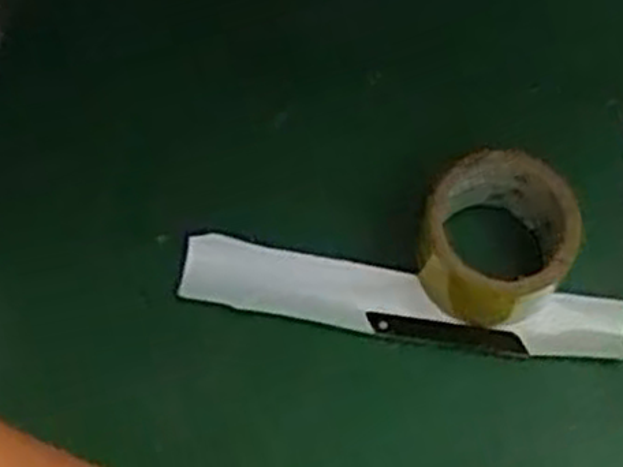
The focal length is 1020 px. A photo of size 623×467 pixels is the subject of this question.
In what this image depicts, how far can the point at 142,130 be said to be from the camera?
0.751 metres

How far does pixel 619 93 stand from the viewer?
2.400 ft

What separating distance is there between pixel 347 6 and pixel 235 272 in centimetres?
24.3

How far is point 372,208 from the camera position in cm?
77.7

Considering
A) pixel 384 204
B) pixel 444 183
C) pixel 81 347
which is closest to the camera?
pixel 444 183

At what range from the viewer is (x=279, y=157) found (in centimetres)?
77.4

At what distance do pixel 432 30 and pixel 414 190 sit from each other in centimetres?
12.0

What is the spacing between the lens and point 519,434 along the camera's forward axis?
0.625 m

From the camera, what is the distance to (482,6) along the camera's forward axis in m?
0.765

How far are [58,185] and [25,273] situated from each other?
0.223 ft

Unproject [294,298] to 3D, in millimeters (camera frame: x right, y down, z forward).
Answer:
(-11, 42, 655)

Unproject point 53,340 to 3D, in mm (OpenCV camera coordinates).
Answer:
(-174, 73, 691)

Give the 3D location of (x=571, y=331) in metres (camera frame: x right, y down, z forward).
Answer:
(0.167, 0.063, 0.648)

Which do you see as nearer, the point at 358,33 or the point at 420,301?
the point at 420,301

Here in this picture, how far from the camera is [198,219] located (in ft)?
2.489

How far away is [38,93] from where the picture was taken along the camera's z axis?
718mm

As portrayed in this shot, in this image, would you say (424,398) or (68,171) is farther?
(68,171)

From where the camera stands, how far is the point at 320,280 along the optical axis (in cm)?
66.0

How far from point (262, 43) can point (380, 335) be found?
10.12 inches

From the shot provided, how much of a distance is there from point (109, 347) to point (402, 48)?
310 mm

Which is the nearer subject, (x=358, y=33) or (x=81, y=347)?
(x=81, y=347)

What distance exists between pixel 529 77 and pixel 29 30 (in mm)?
359

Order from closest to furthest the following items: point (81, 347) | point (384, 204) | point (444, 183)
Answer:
1. point (444, 183)
2. point (81, 347)
3. point (384, 204)
